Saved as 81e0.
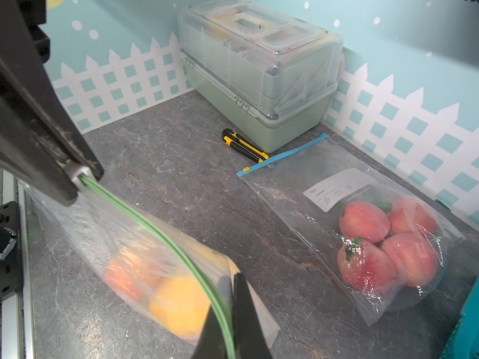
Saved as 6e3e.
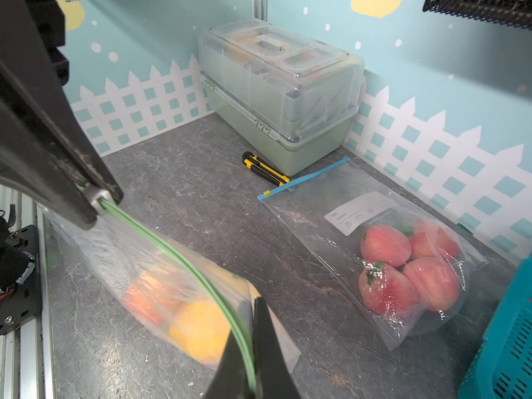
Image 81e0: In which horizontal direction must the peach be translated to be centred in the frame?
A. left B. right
A.
